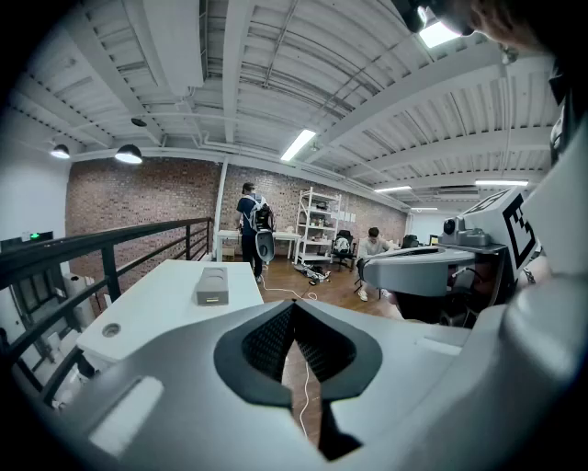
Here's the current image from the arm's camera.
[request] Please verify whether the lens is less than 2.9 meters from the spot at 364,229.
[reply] no
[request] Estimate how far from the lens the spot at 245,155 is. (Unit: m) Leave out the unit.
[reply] 2.491
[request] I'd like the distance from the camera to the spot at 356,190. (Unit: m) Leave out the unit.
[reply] 3.566
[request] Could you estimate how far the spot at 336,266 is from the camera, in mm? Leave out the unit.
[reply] 2874
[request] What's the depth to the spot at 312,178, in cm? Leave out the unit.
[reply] 306.7
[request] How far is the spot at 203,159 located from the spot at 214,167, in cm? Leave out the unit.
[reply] 27.9
